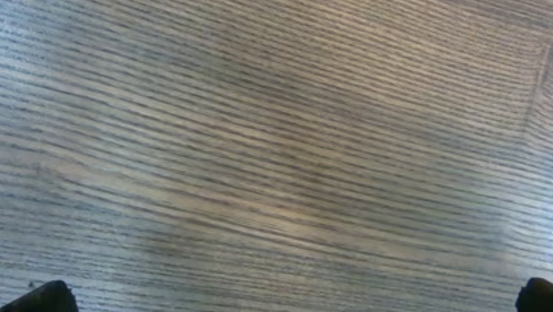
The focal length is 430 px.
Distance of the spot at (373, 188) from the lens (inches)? 6.0
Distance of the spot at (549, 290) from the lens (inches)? 3.3
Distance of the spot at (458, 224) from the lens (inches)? 6.2
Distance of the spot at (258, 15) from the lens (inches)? 5.7
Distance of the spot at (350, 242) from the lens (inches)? 6.0
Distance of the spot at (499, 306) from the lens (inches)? 6.4
